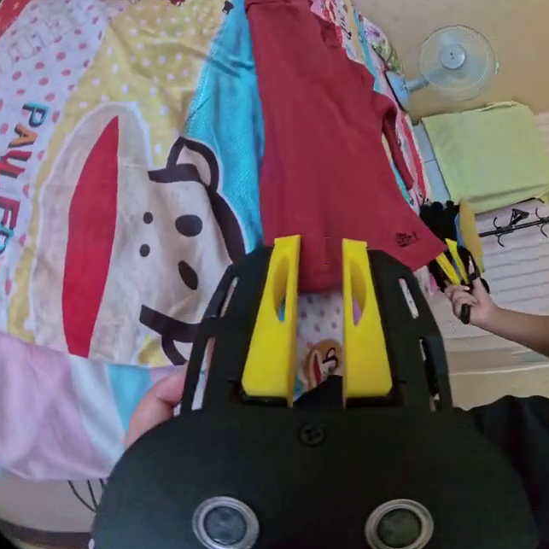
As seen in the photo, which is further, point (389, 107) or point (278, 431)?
point (389, 107)

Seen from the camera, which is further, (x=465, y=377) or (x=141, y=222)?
(x=465, y=377)

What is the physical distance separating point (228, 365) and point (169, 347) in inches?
4.05

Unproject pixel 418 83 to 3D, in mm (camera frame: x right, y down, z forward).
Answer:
(823, -1152, 974)

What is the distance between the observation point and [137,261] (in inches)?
5.95

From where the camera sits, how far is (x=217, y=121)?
0.715 ft

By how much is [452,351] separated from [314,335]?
252.7cm

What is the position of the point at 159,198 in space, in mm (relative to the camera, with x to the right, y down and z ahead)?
(-89, -54, 169)

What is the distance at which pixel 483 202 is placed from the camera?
1.51 m

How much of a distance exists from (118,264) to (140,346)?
5.3cm

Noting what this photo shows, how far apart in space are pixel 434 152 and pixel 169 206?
2.37m

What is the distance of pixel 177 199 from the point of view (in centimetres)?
18.0

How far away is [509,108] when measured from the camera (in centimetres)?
113.6

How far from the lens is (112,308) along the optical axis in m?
0.13

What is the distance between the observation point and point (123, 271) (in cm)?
14.3

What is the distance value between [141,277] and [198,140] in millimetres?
135

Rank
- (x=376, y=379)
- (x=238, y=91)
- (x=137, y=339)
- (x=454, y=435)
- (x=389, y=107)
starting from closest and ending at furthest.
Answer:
1. (x=454, y=435)
2. (x=376, y=379)
3. (x=137, y=339)
4. (x=238, y=91)
5. (x=389, y=107)

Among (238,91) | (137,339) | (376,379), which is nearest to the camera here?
(376,379)

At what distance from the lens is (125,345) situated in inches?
5.39

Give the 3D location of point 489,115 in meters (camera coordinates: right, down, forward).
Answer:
(1.903, -1.430, 1.277)

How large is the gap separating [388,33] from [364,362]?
6.028 ft

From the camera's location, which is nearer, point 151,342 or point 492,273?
point 151,342

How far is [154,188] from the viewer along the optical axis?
167 mm
